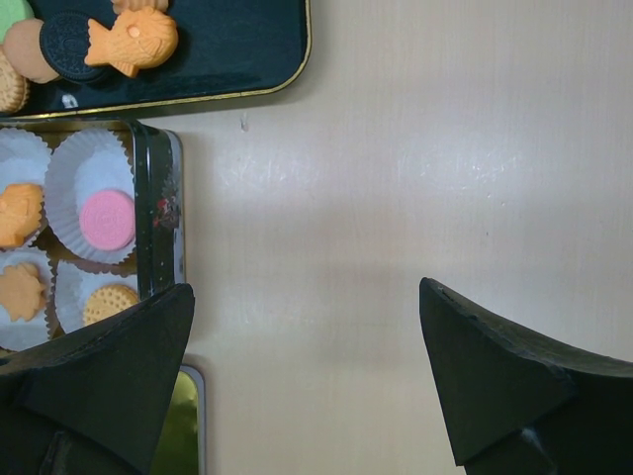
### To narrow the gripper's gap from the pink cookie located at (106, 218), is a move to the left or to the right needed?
left

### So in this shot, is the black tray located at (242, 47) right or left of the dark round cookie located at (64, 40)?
right

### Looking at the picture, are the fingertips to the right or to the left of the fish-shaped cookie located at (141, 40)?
right

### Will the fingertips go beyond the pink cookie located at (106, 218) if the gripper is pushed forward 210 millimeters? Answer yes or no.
yes

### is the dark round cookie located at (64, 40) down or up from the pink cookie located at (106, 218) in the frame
up

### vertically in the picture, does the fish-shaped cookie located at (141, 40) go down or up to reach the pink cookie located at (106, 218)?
down

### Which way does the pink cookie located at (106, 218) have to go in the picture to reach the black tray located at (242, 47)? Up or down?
up

